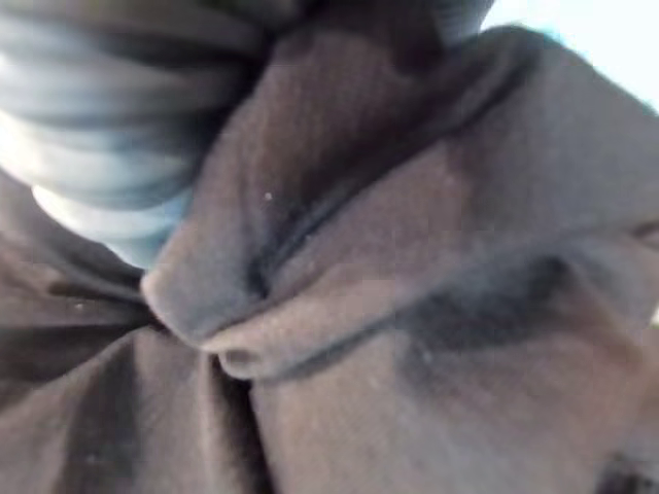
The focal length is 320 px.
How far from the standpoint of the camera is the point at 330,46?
70 millimetres

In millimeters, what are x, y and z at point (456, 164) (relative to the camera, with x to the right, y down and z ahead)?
(27, -19, 63)

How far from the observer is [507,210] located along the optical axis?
0.06m

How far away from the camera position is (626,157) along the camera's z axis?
0.196 feet

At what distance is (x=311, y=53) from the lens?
2.77 inches

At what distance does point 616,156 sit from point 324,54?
60 millimetres

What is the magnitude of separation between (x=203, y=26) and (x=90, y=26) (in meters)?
0.02

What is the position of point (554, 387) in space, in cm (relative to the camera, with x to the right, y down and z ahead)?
(4.9, 2.6, 6.7)

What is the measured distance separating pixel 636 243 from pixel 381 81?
0.06 m

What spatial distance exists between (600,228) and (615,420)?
0.133 feet

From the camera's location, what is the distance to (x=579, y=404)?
0.07 metres

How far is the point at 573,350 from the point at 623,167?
3.5 centimetres

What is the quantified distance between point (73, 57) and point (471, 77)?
6.7 cm

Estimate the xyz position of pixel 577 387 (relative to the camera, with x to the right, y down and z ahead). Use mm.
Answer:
(55, 26, 67)

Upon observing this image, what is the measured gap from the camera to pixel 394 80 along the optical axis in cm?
6.7

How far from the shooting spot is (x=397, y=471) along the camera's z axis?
7.1 cm

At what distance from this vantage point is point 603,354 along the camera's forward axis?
0.07m

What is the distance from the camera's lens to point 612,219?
0.06m
